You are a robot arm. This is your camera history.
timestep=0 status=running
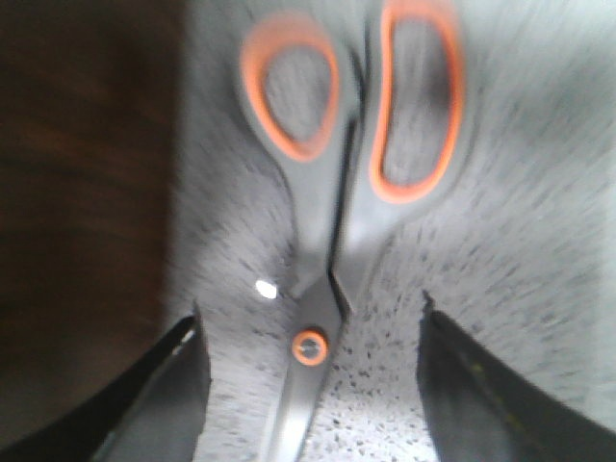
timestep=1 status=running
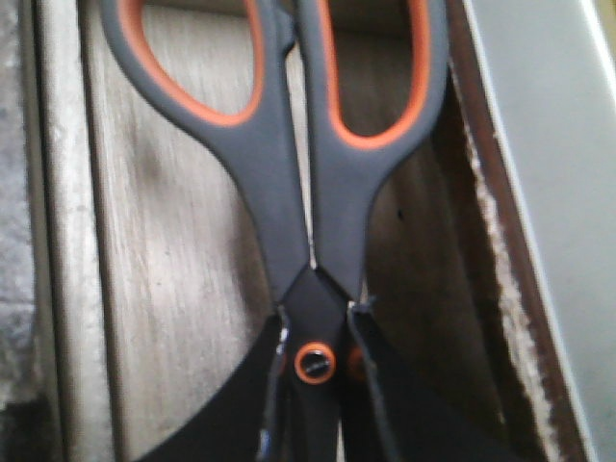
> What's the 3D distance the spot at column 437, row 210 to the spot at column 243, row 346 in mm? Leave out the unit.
107
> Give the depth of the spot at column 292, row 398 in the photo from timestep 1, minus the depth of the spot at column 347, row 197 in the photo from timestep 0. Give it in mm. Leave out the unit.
-54
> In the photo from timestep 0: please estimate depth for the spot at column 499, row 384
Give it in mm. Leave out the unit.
80
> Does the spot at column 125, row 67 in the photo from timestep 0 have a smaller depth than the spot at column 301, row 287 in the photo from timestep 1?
No
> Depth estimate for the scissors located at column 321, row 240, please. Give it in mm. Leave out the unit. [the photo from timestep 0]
158
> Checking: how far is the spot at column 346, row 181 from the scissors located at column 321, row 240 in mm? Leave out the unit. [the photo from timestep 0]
21
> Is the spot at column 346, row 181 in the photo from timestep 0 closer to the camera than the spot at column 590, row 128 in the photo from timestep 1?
No
